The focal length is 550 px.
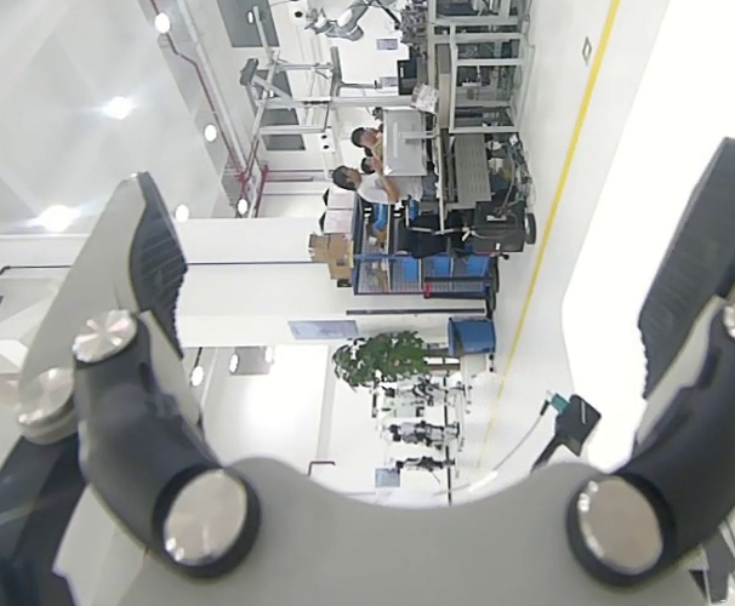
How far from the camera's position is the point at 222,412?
303.06 inches

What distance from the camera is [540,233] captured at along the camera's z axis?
3.866 meters

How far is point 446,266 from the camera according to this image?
17.699 feet

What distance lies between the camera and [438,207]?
4.574 m

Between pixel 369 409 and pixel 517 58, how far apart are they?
4.769 meters

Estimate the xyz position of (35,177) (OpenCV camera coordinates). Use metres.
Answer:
(-2.875, -1.147, 4.855)

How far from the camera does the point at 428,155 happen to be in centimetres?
444.2

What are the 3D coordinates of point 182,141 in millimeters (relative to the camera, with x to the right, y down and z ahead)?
(-2273, -2025, 6570)

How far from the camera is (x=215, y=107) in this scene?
6897 mm

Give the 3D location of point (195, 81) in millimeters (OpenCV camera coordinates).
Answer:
(-2214, -2841, 6612)

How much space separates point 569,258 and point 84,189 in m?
4.587

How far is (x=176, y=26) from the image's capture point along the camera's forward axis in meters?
5.967

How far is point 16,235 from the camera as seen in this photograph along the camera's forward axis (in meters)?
4.931

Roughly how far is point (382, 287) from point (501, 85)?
2338 millimetres

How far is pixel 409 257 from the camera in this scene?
5.320m
